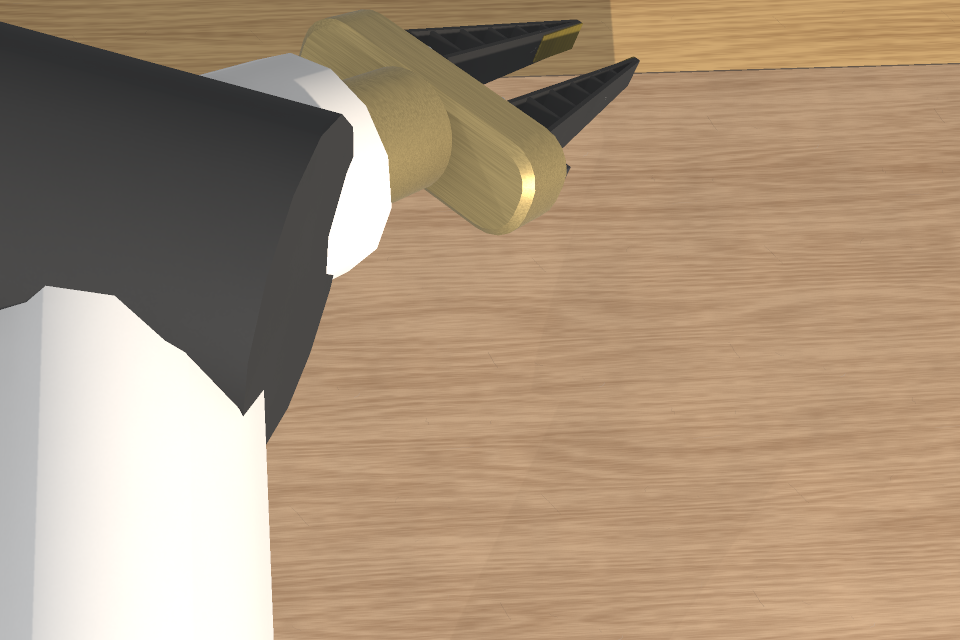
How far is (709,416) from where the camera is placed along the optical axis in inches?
31.47

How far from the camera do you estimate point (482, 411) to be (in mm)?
795

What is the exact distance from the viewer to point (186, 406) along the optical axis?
0.263m

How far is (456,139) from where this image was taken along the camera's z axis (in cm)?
39.1

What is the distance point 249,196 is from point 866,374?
63.4cm

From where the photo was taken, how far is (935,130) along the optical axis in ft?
2.795

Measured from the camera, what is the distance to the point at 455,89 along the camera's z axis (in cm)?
39.6

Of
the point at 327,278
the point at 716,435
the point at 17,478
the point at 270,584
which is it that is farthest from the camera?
the point at 716,435

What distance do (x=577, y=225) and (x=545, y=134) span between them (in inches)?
17.10

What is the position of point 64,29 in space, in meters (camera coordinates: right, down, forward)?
(-0.657, -0.460, 1.860)

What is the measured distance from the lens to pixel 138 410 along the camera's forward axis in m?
0.258

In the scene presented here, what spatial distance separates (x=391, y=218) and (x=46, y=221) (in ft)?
1.848

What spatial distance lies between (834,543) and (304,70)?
575 mm

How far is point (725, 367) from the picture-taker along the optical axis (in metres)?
0.807

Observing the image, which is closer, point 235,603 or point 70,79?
point 235,603

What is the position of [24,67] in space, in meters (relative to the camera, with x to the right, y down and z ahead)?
(-0.108, -0.060, 0.278)

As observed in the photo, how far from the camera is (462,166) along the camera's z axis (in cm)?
39.4

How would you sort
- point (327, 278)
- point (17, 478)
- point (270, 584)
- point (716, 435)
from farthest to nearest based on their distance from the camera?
point (716, 435) > point (327, 278) > point (270, 584) > point (17, 478)

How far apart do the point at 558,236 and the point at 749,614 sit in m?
0.285

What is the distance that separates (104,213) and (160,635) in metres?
0.093

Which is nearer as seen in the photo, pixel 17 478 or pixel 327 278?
pixel 17 478

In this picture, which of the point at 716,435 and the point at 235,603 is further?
the point at 716,435

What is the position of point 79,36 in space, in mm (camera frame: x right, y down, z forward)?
(-633, -448, 1858)
